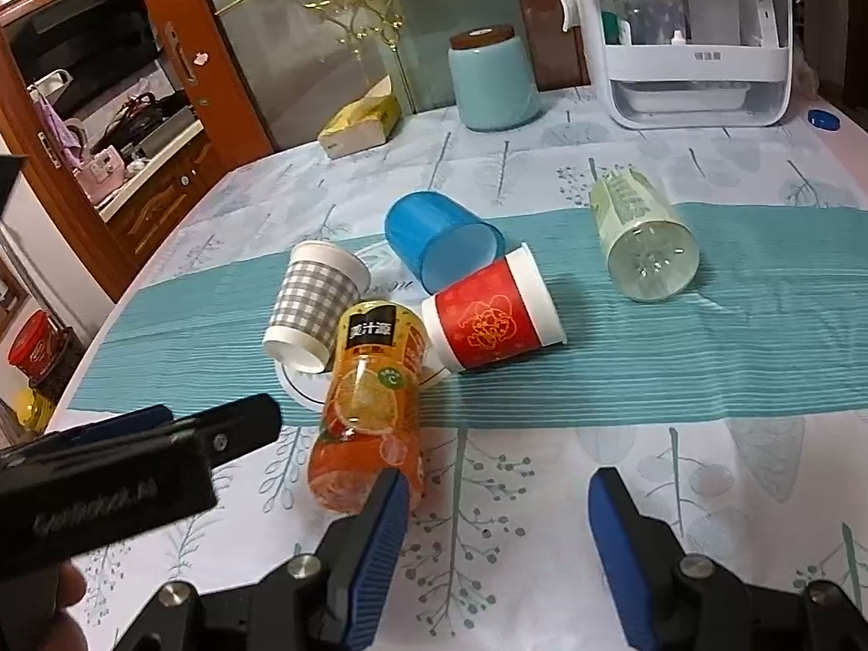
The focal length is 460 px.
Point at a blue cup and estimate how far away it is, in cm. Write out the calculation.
Pixel: (431, 233)
Opposite edges: (406, 265), (469, 211)
Size in pixels = sqrt((469 - 406)**2 + (265 - 211)**2) = 83 px
Real size ~ 6.3 cm
Distance = focal length * real size / size in pixels = 460 * 6.3 / 83 = 34.9 cm
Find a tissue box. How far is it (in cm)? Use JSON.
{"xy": [365, 121], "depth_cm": 58.7}
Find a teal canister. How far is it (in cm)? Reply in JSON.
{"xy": [490, 64], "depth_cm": 48.6}
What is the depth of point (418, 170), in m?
0.529
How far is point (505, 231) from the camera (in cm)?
40.4
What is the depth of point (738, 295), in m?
0.303
